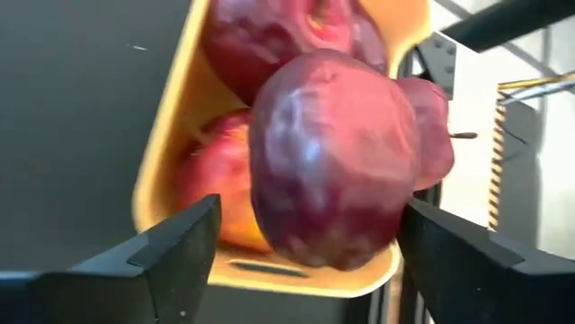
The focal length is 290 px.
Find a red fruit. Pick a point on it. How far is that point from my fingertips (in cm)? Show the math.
Where the fingertips would meet: at (314, 209), depth ~ 10.9 cm
Red fruit: at (334, 136), depth ~ 8.7 cm
Forward = object depth - fingertip depth = 8.7 - 10.9 = -2.2 cm
Right of the fingertips ~ 0.4 cm
Down from the fingertips ~ -2.5 cm
Total distance = sqrt(forward**2 + right**2 + down**2) = sqrt((-2.2)**2 + 0.4**2 + (-2.5)**2) = 3.4 cm
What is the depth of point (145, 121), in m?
0.210
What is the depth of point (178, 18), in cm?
22.7
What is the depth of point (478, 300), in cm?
6.7
